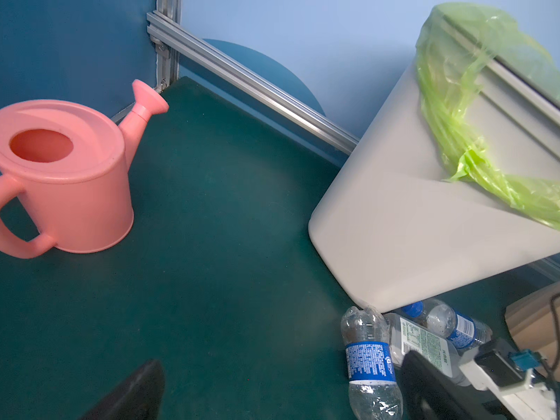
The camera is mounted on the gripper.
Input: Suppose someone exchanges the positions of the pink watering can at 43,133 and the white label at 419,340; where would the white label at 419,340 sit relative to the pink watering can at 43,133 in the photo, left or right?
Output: left
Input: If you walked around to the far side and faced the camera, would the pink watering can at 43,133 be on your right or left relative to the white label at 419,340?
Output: right
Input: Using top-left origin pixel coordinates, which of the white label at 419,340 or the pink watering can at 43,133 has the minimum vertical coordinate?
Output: the pink watering can
